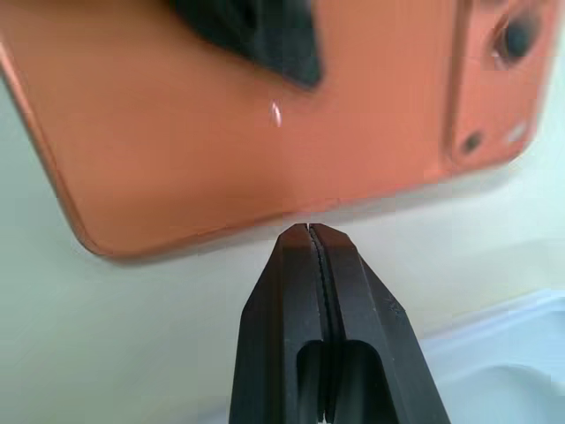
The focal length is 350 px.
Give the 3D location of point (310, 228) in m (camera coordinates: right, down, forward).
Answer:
(0.009, 0.004, 0.092)

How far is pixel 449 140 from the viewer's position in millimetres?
151

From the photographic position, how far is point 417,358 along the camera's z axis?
5.8cm

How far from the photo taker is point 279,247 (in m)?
0.08

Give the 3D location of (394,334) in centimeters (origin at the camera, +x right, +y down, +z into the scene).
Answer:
(2.0, 2.2, 6.1)

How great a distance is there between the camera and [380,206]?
0.14 m

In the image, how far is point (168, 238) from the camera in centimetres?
11.4

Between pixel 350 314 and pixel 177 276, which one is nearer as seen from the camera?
pixel 350 314

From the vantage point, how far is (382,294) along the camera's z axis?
0.224 ft

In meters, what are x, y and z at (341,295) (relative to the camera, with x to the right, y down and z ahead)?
(0.012, 0.016, 0.065)

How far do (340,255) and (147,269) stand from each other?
0.226 feet

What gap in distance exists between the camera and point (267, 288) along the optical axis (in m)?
0.07

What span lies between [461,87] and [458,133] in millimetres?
19

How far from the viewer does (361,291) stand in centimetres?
6.6

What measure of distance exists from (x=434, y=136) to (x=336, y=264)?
0.334 feet

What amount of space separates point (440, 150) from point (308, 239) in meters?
0.10

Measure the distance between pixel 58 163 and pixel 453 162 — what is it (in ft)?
0.50

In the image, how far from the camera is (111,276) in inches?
4.36

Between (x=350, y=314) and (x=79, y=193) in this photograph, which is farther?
(x=79, y=193)
